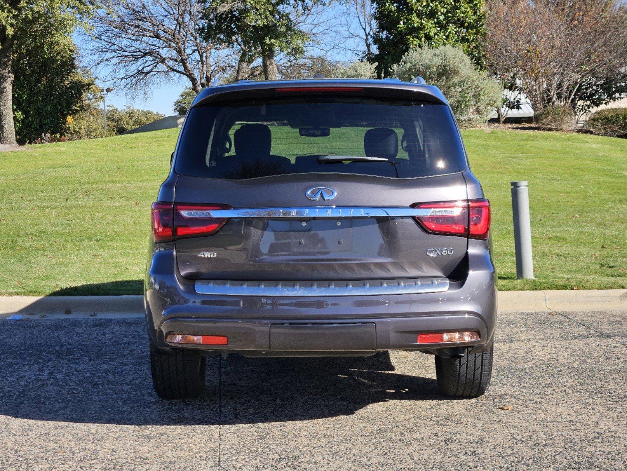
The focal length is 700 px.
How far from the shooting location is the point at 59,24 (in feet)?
81.5

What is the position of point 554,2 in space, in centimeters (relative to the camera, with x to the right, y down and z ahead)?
(1016, -982, 2948)

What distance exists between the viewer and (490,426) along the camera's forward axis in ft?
13.1

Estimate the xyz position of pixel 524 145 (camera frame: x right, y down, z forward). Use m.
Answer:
(6.97, -2.99, 23.12)

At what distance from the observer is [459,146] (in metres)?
3.91

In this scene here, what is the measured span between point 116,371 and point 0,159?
1945 centimetres

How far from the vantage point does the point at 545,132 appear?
25.8 m

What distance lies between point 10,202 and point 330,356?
12331 millimetres

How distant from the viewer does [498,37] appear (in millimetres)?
27641

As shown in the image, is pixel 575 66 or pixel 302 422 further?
pixel 575 66

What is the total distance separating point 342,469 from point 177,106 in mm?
78529

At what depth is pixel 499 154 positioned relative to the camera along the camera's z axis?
2130cm

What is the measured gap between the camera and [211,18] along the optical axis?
3117 cm

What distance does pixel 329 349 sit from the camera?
3.59 m

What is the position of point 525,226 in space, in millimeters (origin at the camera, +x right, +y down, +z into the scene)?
(2347, -98, 7742)

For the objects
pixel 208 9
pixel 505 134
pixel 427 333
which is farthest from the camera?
pixel 208 9

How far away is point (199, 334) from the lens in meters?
3.65

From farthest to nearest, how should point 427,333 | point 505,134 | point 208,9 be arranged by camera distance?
point 208,9 > point 505,134 > point 427,333

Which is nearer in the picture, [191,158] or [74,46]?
[191,158]

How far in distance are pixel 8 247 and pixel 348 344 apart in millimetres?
7945

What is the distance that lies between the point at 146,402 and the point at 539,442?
238cm

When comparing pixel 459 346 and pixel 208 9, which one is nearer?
pixel 459 346

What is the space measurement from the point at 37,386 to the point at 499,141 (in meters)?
20.9
